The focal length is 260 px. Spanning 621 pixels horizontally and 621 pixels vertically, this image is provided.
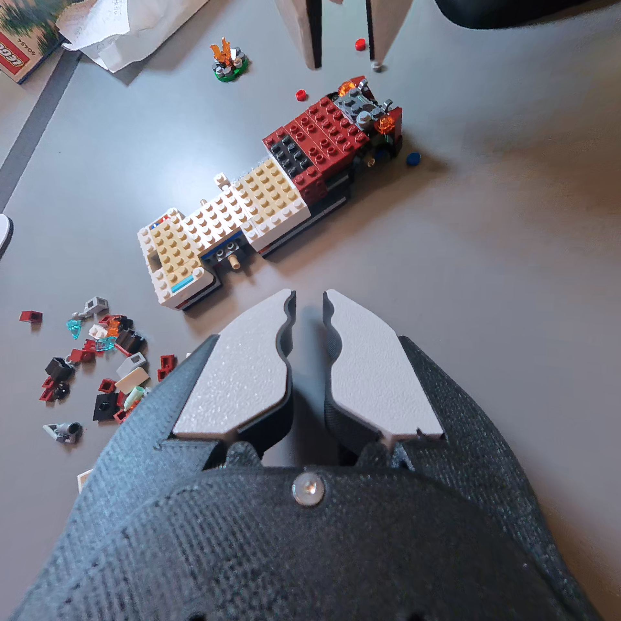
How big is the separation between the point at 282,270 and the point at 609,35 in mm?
234

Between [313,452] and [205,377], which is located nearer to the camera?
[205,377]

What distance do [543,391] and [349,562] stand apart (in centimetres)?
12.0

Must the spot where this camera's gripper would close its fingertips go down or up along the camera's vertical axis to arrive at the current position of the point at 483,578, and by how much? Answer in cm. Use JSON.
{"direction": "down", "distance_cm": 5.0}

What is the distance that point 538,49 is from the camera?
161 mm

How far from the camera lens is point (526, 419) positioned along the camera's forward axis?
0.112 metres

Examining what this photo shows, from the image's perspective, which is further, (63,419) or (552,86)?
(63,419)

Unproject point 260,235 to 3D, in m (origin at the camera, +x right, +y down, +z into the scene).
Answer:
(-0.030, -0.044, 0.153)

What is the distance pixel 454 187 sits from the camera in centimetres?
15.1

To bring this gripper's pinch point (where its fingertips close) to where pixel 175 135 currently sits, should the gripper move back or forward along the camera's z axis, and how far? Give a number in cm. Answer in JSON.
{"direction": "forward", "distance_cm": 9.0}

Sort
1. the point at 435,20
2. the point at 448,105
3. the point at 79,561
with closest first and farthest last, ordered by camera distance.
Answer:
the point at 79,561 → the point at 448,105 → the point at 435,20

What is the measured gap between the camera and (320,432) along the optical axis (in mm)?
133

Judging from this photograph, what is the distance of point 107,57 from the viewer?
269 millimetres

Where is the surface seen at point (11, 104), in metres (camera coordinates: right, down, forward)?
(-0.399, -0.275, 0.347)

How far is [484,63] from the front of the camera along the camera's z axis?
169 mm

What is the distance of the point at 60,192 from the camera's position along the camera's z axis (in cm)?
25.7

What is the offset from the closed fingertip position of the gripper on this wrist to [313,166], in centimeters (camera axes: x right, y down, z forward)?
(0.2, -7.3, 0.4)

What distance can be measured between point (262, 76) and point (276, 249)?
17.2cm

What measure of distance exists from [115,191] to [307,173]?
19.6 centimetres

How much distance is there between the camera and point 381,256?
0.497ft

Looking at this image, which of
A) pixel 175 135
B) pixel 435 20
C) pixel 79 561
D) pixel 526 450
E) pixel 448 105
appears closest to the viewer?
pixel 79 561

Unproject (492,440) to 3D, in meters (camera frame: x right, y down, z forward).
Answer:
(0.044, 0.031, 0.062)

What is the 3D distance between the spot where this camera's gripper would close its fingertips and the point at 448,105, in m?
0.154

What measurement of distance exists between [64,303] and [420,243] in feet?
0.888

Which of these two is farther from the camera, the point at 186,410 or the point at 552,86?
the point at 552,86

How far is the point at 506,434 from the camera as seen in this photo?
0.113m

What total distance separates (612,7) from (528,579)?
290 mm
